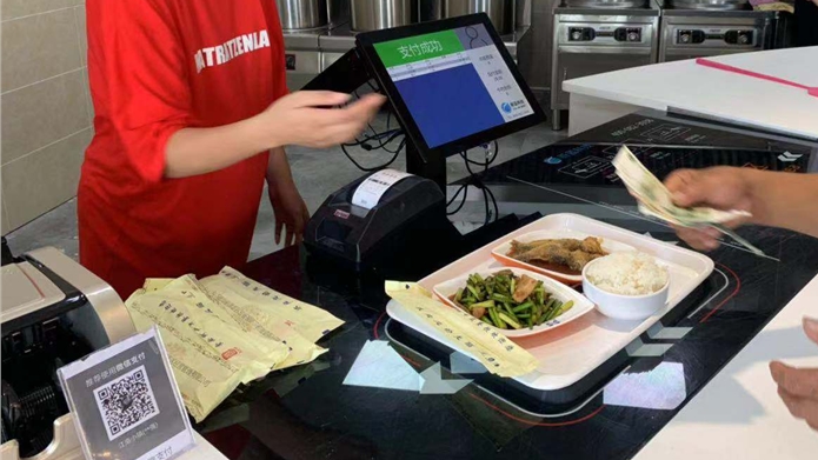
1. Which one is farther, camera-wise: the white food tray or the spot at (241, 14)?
the spot at (241, 14)
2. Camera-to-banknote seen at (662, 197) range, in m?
1.25 m
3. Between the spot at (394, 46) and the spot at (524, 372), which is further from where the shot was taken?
the spot at (394, 46)
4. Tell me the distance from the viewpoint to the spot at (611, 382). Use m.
1.09 m
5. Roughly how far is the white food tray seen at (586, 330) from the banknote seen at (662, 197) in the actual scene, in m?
0.19 m
